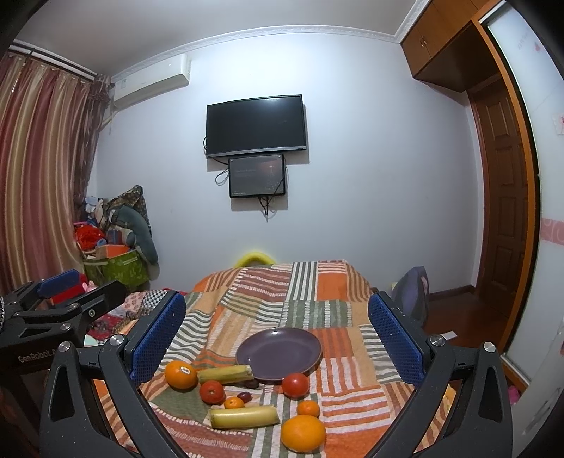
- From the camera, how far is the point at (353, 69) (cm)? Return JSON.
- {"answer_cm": 130}
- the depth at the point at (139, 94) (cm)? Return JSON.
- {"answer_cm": 139}
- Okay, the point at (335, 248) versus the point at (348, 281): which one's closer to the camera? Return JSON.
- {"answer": "point at (348, 281)"}
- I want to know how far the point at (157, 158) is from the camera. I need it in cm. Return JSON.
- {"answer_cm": 153}
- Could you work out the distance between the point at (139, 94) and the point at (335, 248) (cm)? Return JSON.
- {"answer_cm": 217}
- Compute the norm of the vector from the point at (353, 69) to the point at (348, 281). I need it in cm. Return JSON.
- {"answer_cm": 162}
